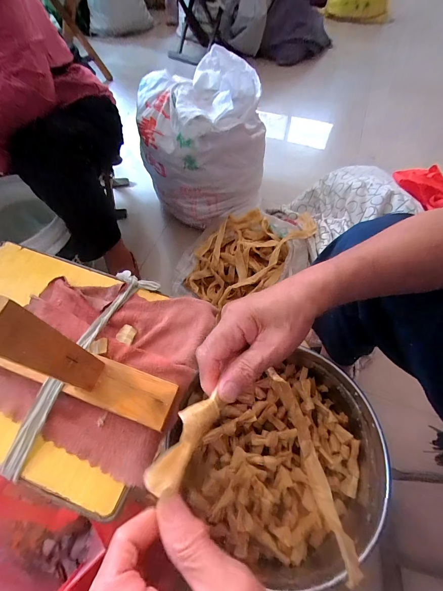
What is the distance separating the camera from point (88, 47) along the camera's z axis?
1525 millimetres

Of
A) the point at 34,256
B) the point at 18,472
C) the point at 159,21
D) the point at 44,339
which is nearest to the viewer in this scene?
the point at 44,339

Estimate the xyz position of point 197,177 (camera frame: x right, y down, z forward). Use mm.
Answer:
(-65, -329, 801)

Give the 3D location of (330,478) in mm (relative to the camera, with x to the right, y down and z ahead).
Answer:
(168, 282, 442)

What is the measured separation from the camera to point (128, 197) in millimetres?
1112

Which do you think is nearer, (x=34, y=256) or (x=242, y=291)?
(x=34, y=256)

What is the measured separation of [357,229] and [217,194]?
51.9 centimetres

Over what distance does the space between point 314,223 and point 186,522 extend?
816 mm

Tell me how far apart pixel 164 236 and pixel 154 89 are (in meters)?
0.558

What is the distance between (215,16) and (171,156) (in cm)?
134.3

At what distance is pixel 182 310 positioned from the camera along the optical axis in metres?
0.359

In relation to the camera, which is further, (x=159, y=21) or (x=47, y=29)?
(x=159, y=21)

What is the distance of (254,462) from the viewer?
40.8 cm

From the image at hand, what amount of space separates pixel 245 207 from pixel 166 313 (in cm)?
67.3

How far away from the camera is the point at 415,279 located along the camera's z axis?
30.7 centimetres

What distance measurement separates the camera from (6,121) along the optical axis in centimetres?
48.6

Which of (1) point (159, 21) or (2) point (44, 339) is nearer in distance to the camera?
(2) point (44, 339)

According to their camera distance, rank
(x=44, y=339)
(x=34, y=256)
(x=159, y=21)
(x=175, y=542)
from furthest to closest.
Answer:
1. (x=159, y=21)
2. (x=34, y=256)
3. (x=44, y=339)
4. (x=175, y=542)

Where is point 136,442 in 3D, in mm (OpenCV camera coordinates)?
(-85, 147, 287)

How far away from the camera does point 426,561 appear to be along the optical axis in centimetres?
52.8

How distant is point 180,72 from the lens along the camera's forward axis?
1775 millimetres

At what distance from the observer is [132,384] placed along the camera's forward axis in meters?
0.298

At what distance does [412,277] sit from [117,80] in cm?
247.8
